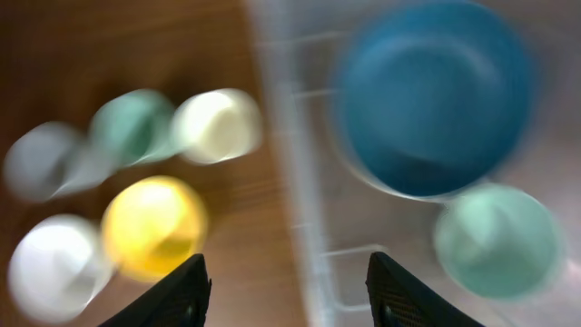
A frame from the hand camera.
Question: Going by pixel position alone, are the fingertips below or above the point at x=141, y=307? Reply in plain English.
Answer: The fingertips appear above the point at x=141, y=307 in the picture.

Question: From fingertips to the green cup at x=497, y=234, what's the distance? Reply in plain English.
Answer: The green cup at x=497, y=234 lies roughly 0.365 m from the fingertips.

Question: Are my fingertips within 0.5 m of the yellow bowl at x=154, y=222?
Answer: Yes

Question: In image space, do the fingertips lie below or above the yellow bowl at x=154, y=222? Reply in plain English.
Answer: The fingertips appear below the yellow bowl at x=154, y=222 in the shot.

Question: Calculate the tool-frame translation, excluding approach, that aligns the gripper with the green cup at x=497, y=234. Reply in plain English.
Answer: To line the gripper up with the green cup at x=497, y=234 in its own frame, it should move 0.250 m to the right and 0.161 m down.

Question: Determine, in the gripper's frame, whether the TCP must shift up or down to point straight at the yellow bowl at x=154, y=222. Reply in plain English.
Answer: To aim directly at the yellow bowl at x=154, y=222, the end effector must shift, in its own frame, down.

